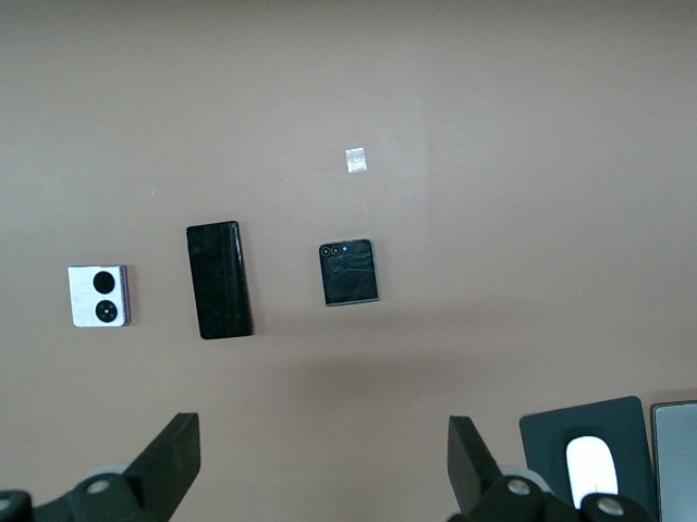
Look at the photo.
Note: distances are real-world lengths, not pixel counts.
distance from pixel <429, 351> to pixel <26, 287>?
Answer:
57.5 cm.
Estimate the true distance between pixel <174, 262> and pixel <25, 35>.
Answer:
35.9 cm.
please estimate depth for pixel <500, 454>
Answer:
57.4 cm.
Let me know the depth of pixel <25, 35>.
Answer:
56.1 cm.
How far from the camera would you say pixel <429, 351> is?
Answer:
56.8 cm.
